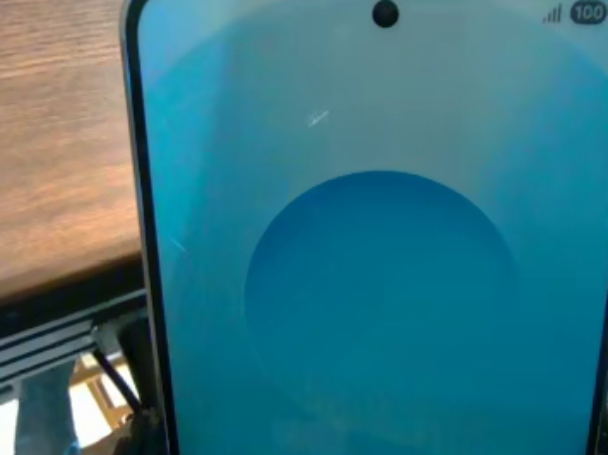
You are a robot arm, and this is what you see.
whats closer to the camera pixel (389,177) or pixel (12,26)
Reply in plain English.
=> I'd say pixel (389,177).
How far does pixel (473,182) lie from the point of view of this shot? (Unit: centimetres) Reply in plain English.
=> That's 7.3 centimetres.
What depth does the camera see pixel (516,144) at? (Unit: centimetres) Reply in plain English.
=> 7.1 centimetres or so.
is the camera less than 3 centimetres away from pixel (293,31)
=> No.
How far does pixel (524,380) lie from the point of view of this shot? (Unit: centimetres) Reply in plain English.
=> 7.9 centimetres or so.
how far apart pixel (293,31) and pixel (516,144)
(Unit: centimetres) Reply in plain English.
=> They're about 3.2 centimetres apart.
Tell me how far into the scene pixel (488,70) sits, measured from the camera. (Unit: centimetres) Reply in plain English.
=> About 7.0 centimetres.
